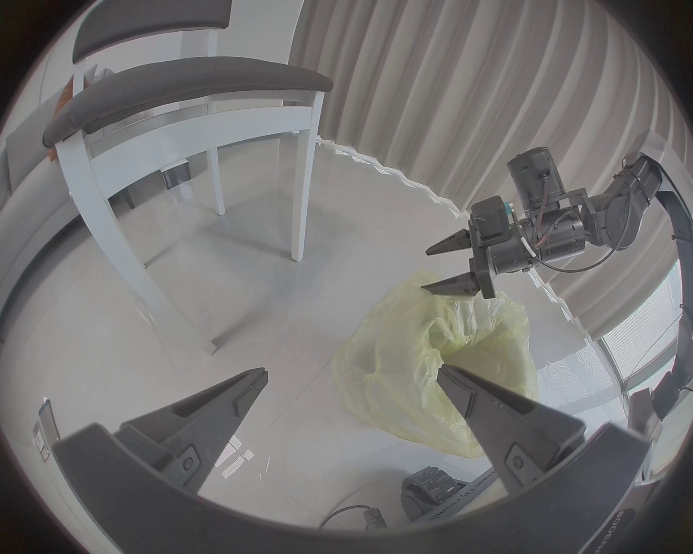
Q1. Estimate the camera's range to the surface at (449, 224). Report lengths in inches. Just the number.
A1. 38.3

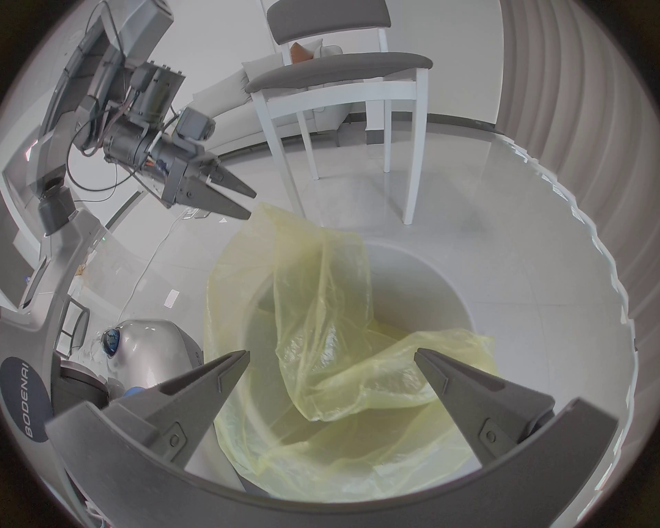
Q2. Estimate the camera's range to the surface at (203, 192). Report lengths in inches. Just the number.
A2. 5.5

